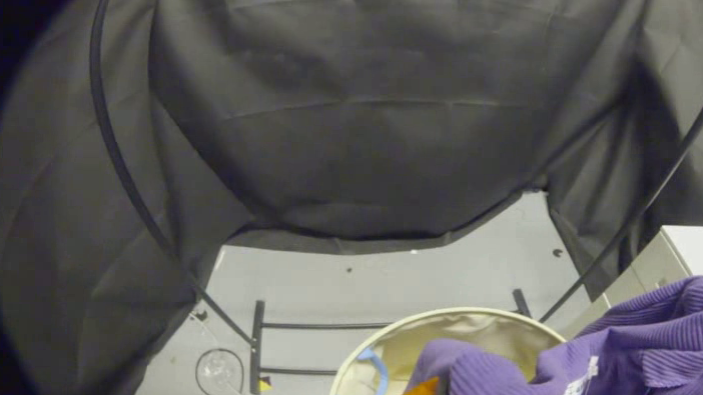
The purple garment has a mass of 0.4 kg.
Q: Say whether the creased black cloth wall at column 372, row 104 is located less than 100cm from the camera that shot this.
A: yes
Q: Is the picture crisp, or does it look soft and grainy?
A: Soft and grainy
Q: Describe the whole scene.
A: A space is enclosed by creased dark cloth, with a pale grey floor and a black rod frame on it. At the bottom, a round cream container sits beside a ribbed purple garment that drapes over it. A white boxy object stands at the right edge.
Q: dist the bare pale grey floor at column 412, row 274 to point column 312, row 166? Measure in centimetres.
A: approx. 47.2cm
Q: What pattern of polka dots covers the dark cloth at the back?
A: None; the cloth is plain and creased.
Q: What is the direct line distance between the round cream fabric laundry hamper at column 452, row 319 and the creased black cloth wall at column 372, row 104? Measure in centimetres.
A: approx. 66.9cm
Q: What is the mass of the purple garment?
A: 0.4 kg
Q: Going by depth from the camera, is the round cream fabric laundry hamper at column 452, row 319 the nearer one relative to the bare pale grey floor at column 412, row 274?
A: yes
